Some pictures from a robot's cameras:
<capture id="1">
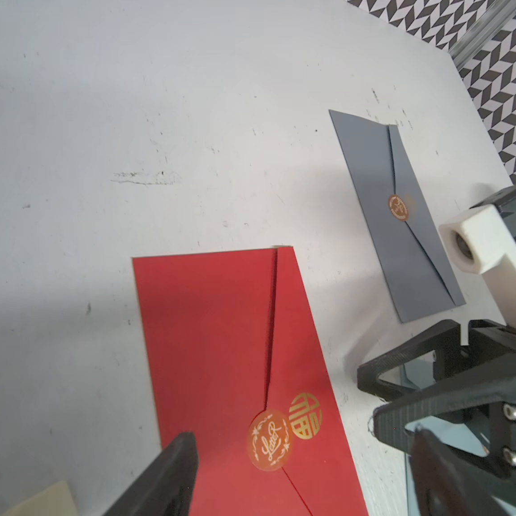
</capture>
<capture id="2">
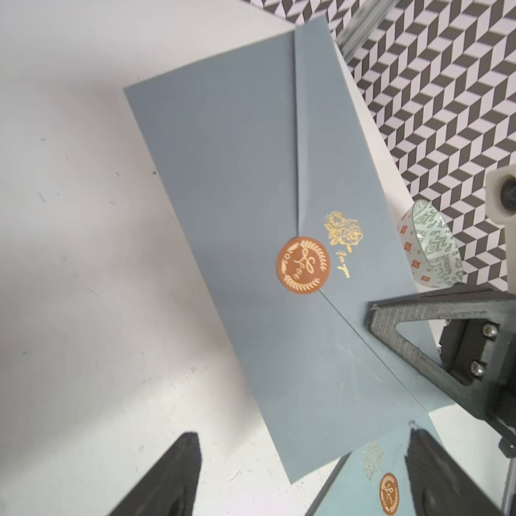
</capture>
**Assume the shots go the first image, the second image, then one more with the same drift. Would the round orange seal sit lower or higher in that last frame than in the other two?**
Higher

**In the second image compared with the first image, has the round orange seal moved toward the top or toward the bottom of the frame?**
Toward the top

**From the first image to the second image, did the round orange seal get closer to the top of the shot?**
Yes

